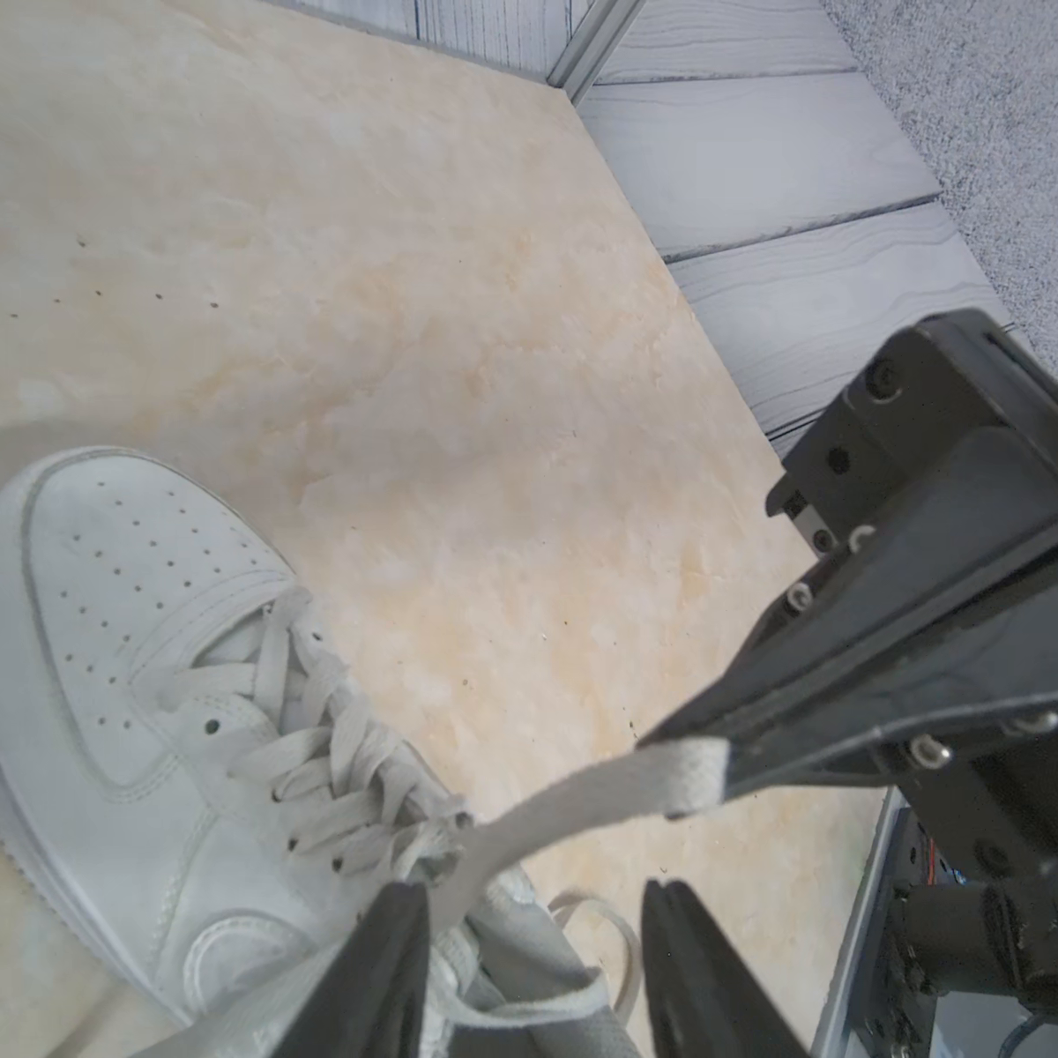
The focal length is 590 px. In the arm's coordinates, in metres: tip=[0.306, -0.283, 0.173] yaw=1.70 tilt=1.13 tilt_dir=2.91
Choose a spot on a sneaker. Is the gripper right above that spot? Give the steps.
Sneaker: at (208, 806)
Going straight down, the gripper lands at: (353, 910)
Offset right in the image ~ -0.033 m
Offset up in the image ~ 0.022 m
Image right, in the arm's axes = (cos(yaw), sin(yaw)) = (cos(1.70), sin(1.70)) = (-0.129, 0.992)
Image up, in the arm's axes = (-sin(yaw), cos(yaw)) = (-0.992, -0.129)
Move = offset right * image right + offset up * image up = -0.033 * (-0.129, 0.992) + 0.022 * (-0.992, -0.129) = (-0.018, -0.036) m
New position = tip + move = (0.306, -0.283) + (-0.018, -0.036) = (0.288, -0.319) m
Distance to move = sqrt((-0.018)**2 + (-0.036)**2) = 0.040 m
Lined up (within 0.02 m)? 0.040 >= 0.02, so no
